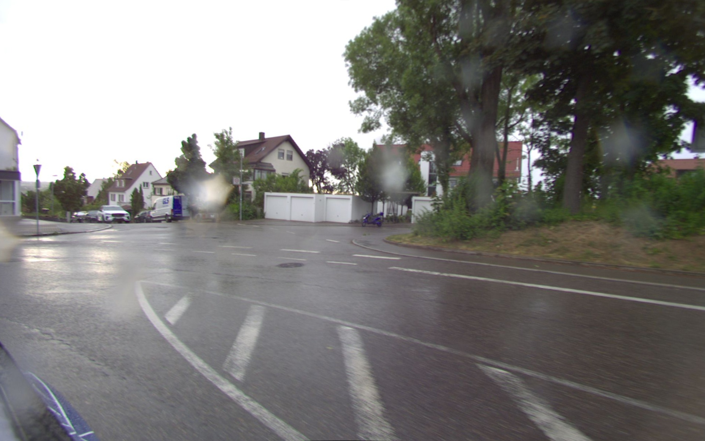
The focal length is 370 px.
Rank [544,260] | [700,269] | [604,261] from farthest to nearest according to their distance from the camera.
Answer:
[544,260]
[604,261]
[700,269]

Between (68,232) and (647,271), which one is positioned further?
(68,232)

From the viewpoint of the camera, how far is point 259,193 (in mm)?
36100

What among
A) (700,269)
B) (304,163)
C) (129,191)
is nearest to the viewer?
(700,269)

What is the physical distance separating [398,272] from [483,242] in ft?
13.7

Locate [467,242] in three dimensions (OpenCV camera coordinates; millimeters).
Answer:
(3810, 716, 11590)

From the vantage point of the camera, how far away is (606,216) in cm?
1047

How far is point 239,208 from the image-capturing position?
33841 millimetres

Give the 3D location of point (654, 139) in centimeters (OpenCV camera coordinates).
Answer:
(1242, -312, 1477)

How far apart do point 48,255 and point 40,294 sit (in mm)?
6928

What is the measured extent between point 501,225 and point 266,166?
36926mm

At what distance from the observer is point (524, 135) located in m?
26.7

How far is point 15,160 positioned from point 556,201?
129 ft

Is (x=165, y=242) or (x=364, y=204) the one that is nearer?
(x=165, y=242)

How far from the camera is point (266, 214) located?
36816 mm

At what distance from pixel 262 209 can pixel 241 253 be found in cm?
2980

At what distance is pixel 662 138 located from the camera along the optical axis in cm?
1450

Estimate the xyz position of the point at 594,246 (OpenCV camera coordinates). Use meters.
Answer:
(6.22, 0.66, 9.22)

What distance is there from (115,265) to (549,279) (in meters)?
10.5

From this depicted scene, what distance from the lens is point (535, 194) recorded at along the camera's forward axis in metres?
11.8

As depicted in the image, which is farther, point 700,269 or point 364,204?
point 364,204

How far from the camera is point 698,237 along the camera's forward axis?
8.21 metres

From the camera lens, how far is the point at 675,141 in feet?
46.1
